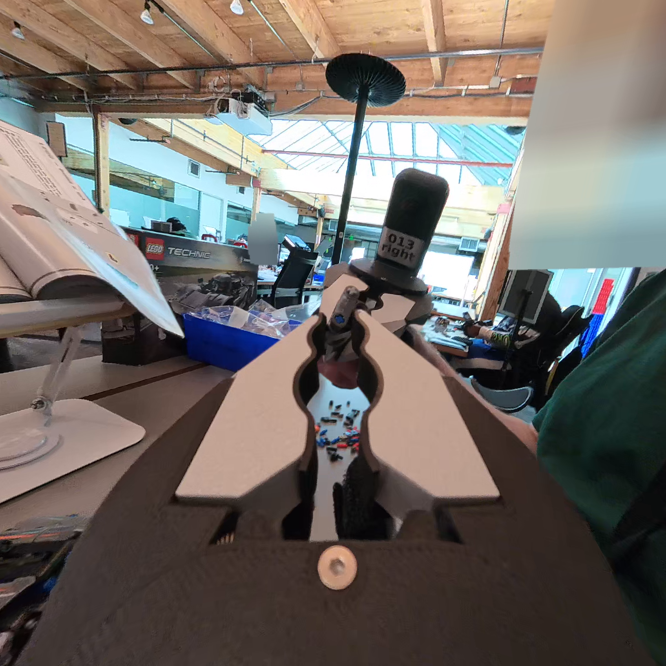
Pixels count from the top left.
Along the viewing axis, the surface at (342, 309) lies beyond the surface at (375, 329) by 0.03 metres.
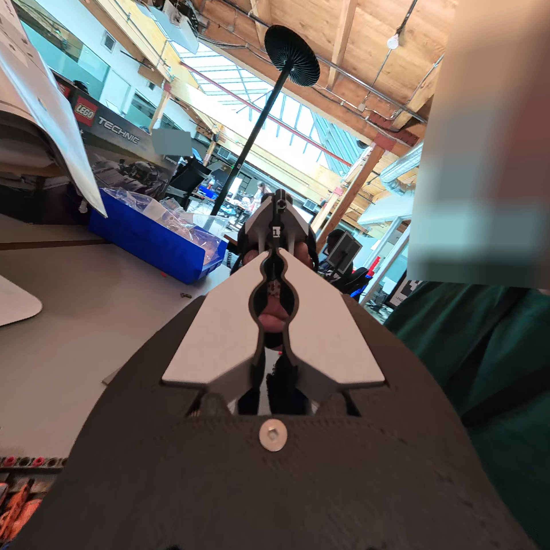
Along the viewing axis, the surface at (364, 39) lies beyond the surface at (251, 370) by 2.86 metres.
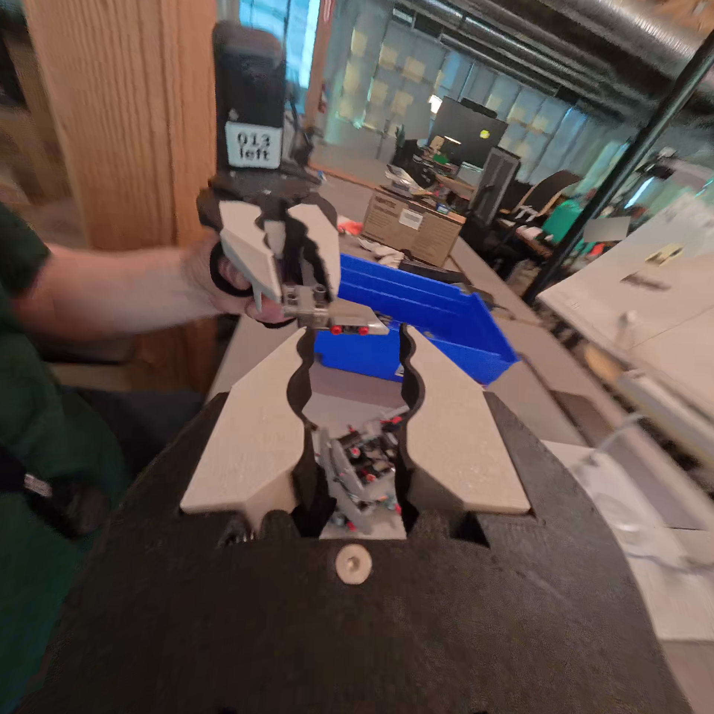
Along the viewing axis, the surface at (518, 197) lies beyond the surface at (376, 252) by 3.32 metres.
